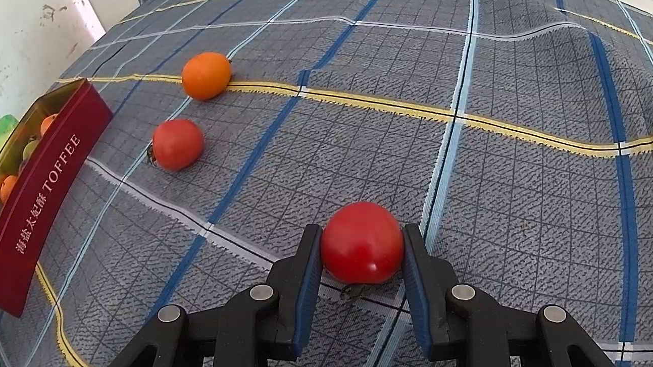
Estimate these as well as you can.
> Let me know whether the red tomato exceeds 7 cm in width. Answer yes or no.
No.
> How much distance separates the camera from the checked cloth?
13.2 cm.
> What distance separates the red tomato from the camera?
10.3 cm.
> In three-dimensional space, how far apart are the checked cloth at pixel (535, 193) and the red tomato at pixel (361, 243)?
8.9 cm.
